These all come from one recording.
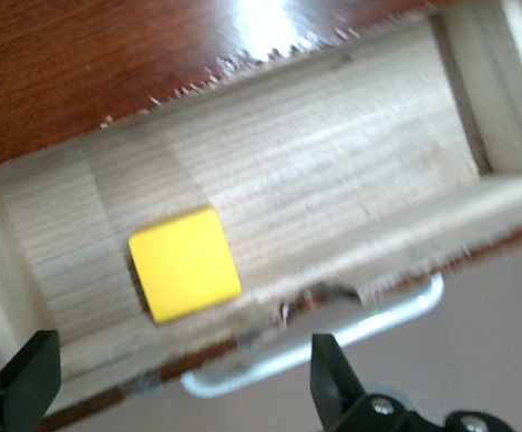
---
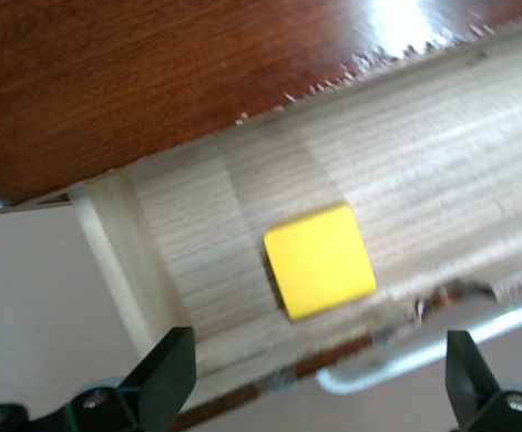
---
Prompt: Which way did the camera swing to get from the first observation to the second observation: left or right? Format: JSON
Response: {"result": "left"}

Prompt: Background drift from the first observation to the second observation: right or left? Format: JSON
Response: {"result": "right"}

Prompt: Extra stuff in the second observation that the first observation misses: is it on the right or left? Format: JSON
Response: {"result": "left"}

